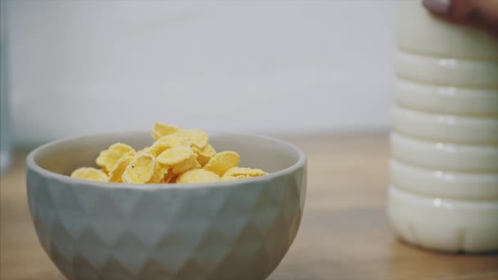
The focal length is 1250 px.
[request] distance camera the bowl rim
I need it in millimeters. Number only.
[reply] 593
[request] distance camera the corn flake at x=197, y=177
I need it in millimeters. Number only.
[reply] 633
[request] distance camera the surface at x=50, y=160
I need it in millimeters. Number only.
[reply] 672
